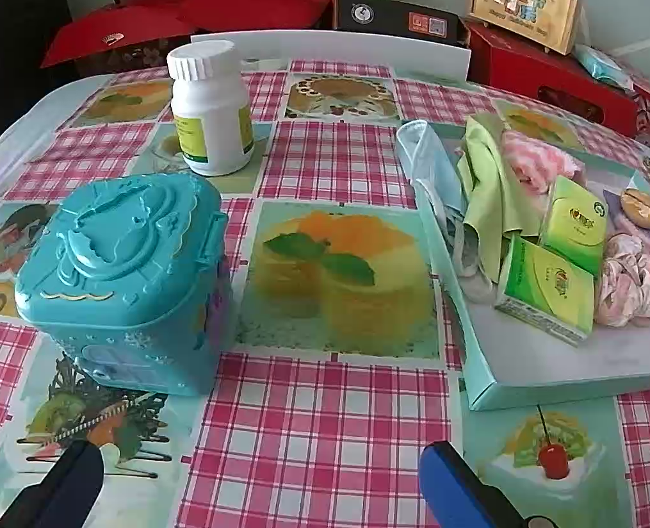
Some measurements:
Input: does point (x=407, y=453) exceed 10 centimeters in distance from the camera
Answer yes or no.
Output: yes
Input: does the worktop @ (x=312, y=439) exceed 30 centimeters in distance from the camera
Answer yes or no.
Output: no
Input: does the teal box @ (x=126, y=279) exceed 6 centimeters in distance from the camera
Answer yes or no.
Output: yes
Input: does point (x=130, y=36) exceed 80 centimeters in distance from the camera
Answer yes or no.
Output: no
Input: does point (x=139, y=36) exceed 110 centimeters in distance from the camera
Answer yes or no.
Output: no
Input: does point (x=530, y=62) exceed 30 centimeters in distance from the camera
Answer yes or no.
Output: yes
